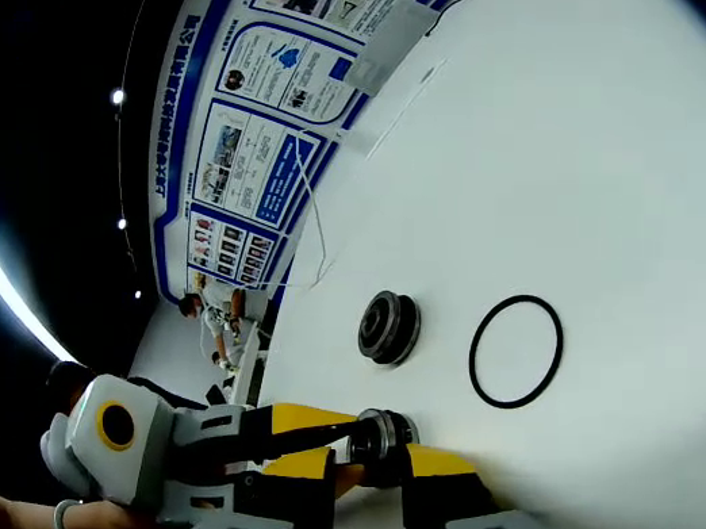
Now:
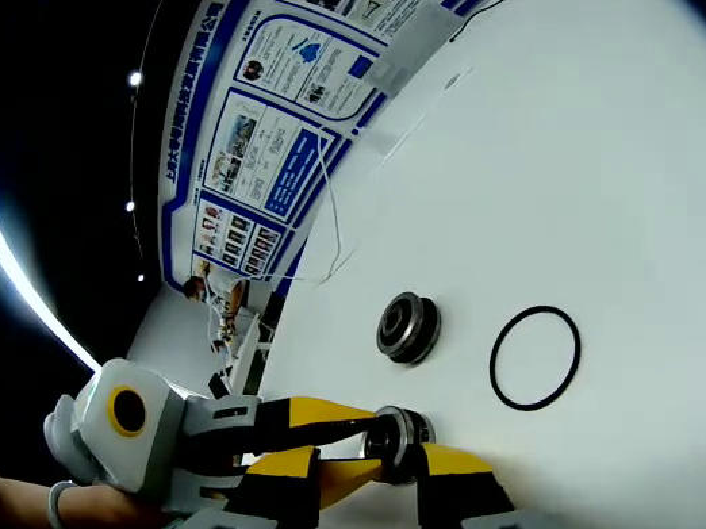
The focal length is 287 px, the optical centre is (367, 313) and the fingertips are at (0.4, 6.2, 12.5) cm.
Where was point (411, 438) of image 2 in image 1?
[392, 440]
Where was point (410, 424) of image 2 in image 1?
[391, 426]
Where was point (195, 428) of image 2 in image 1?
[184, 439]
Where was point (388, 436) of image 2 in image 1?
[370, 439]
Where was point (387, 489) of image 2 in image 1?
[374, 493]
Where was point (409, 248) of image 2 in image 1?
[389, 246]
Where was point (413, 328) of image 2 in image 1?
[390, 327]
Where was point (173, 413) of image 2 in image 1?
[163, 425]
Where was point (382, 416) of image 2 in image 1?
[364, 419]
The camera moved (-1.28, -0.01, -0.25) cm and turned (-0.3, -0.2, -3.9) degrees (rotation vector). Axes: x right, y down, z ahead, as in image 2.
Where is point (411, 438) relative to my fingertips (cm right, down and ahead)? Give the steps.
Match in image 1: (392, 440)
Lens distortion: small
Corrected for the turn = (392, 440) rotated by (0.3, 0.2, 3.9) degrees = (384, 440)
Disparity in x = 384 - 411 = -27 px
Pixels from centre = 384 - 367 = 17 px
Depth = (focal length × move right - pixels from centre × move ahead) / disparity = (287 × (-1.28) - 17 × (-0.25)) / (-27) = (-367.36 - (-4.25)) / (-27) = -363.11 / (-27) = 13.4 cm
Right of the camera ≈ 2.2 cm
Down from the camera ≈ 6.3 cm
Offset = (right, down, depth) - fingertips = (2.2, 6.3, 13.4) - (0.4, 6.2, 12.5) = (1.8, 0.1, 0.9) cm
If I closed now, would that point be between the fingertips? maybe
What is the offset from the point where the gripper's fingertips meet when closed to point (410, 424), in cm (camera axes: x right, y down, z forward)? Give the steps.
Match in image 1: (391, 426)
Lens distortion: small
Corrected for the turn = (391, 426) rotated by (0.3, 0.2, 3.9) degrees = (384, 426)
Disparity in x = 384 - 410 = -26 px
Pixels from centre = 384 - 367 = 17 px
Depth = (focal length × move right - pixels from centre × move ahead) / disparity = (287 × (-1.28) - 17 × (-0.25)) / (-26) = (-367.36 - (-4.25)) / (-26) = -363.11 / (-26) = 14.0 cm
Right of the camera ≈ 2.2 cm
Down from the camera ≈ 5.8 cm
Offset = (right, down, depth) - fingertips = (2.2, 5.8, 14.0) - (0.4, 6.2, 12.5) = (1.8, -0.4, 1.5) cm
If I closed now, would that point be between the fingertips? maybe
